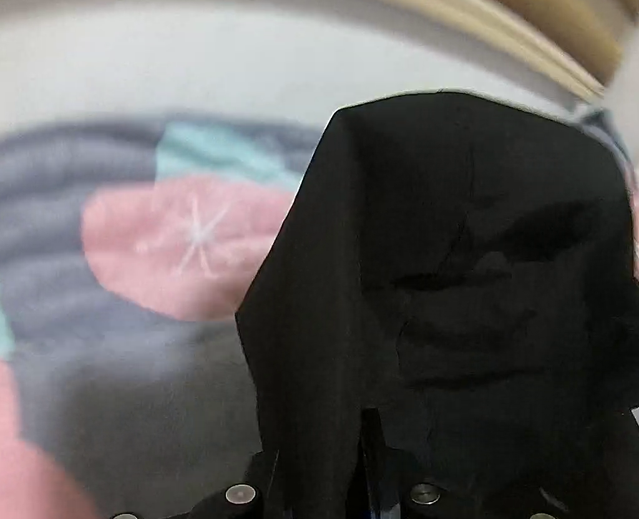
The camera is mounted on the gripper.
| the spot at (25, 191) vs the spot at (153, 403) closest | spot at (153, 403) |
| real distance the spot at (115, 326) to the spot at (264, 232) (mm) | 158 |
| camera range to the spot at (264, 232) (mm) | 346 |
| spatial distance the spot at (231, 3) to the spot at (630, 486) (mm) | 607 |
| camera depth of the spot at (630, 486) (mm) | 202 |
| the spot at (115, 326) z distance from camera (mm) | 236 |
